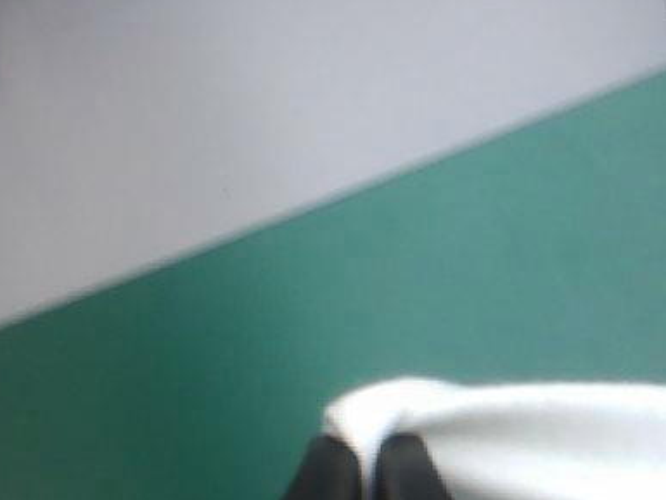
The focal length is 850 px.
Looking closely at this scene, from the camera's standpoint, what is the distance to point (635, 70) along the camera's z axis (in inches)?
73.27

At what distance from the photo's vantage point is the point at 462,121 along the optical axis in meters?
1.88

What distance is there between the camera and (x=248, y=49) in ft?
7.10

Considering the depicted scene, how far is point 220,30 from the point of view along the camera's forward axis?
7.337ft

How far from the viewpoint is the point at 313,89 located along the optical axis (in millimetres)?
2033

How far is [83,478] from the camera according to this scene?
21.62 inches

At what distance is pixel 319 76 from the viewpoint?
205.5cm

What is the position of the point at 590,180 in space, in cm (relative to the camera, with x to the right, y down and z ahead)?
(18.5, -5.0, 61.1)

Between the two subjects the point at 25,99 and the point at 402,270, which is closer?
the point at 402,270

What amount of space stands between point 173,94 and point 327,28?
414 mm

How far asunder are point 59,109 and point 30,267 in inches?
19.42

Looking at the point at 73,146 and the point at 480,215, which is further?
the point at 73,146

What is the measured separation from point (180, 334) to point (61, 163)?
156.2 cm

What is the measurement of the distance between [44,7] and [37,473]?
2.16 meters

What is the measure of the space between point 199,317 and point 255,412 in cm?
9.1

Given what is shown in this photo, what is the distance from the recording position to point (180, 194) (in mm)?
1913

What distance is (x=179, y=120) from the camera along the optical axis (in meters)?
2.06

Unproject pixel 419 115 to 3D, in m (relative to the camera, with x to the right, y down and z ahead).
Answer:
(0.194, -0.302, 1.911)

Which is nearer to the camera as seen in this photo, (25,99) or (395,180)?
(395,180)

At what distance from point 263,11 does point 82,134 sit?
0.56 m

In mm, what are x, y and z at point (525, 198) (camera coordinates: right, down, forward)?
(138, -37, 613)
